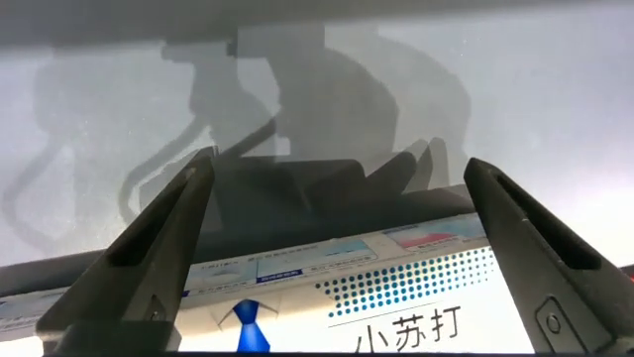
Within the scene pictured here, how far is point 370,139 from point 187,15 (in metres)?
0.100

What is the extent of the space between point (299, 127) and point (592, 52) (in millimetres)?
152

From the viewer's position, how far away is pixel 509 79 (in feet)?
0.540

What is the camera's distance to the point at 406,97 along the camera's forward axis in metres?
0.162

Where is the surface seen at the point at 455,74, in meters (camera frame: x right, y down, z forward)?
(0.067, -0.055, 0.162)

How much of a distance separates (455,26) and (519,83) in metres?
0.045

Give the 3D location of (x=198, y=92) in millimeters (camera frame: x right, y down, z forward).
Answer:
(-55, -42, 148)

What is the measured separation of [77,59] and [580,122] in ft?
0.808

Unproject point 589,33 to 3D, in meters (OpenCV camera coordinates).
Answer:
(0.134, -0.076, 0.163)

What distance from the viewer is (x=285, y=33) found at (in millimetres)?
148

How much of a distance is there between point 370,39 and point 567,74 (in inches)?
4.06

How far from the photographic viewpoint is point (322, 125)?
0.158 metres

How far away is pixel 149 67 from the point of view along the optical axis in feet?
0.472

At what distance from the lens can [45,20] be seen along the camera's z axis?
0.440ft

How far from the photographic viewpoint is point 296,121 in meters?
0.156

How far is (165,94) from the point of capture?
0.481 ft

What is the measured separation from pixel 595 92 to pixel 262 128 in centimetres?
17.3

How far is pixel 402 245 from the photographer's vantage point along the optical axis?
0.498 ft
